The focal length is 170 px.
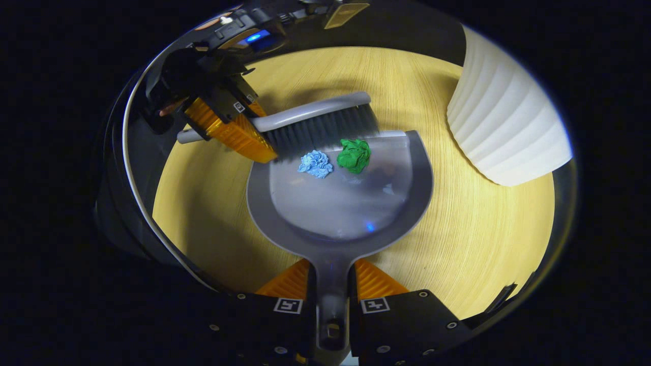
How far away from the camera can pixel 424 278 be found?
0.485 feet

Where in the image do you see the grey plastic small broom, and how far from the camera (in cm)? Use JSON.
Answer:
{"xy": [315, 122], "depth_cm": 16.8}

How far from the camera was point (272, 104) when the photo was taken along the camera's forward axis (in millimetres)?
275

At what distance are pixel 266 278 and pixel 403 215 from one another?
0.686ft

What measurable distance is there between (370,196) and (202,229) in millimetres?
304

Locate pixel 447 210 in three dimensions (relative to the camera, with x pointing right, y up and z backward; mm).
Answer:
(157, -34, -169)

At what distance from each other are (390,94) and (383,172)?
177 millimetres

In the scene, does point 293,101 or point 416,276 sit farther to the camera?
point 293,101

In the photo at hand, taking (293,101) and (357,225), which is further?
(293,101)

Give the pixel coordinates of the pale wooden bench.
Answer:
[483, 244]

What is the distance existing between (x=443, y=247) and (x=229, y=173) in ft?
1.164

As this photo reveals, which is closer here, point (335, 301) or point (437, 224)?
point (335, 301)

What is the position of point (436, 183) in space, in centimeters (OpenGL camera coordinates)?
(14.5, 0.5, -18.1)

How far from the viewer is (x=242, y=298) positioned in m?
0.059

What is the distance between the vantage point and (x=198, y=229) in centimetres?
23.8

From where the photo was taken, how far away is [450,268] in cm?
14.2

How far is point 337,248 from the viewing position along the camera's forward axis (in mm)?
147

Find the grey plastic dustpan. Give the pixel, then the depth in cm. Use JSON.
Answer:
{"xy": [351, 203], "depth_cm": 18.2}

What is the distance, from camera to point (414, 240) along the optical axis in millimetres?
167

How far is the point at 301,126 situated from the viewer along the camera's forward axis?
0.170 m
